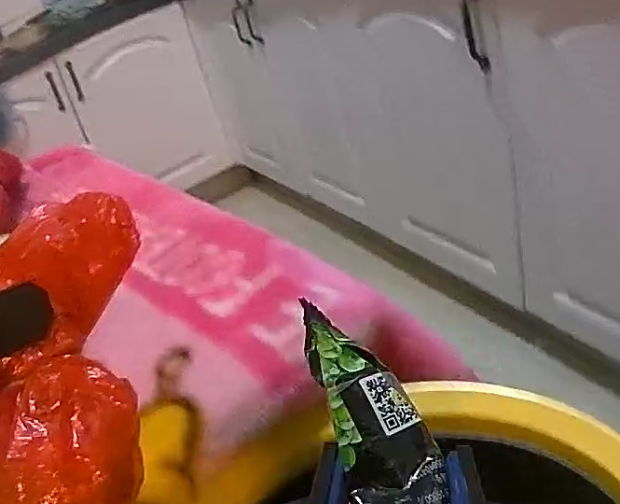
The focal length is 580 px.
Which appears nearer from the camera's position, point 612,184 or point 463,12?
point 612,184

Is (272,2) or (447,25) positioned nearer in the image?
(447,25)

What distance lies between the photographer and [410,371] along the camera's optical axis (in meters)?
0.332

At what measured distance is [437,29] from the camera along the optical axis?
78.5 centimetres

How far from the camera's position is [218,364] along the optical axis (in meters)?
0.304

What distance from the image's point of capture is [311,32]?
1100 mm

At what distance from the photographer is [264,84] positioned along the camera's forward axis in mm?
1421

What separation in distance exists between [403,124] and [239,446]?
31.54 inches

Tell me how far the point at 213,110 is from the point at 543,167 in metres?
1.267

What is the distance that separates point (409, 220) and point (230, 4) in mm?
729

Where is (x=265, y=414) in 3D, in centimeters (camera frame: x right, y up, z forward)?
(-2.4, -8.3, 28.6)

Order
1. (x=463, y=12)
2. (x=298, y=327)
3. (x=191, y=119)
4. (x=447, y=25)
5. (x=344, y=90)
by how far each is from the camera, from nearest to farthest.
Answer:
1. (x=298, y=327)
2. (x=463, y=12)
3. (x=447, y=25)
4. (x=344, y=90)
5. (x=191, y=119)

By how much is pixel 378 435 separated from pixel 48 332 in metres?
0.112

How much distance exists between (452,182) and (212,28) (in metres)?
0.930

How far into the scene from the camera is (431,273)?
1222 mm

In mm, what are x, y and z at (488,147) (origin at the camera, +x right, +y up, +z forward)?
(260, 161, 816)

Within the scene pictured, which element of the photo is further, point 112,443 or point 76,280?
point 76,280

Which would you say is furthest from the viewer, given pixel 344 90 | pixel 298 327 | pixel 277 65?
pixel 277 65

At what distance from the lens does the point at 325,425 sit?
30.8 centimetres

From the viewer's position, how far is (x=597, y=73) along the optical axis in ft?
1.901

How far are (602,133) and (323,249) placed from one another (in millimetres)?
905

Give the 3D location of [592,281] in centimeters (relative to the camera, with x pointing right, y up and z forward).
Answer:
(40.4, -3.6, 75.2)

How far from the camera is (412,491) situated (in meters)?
0.106
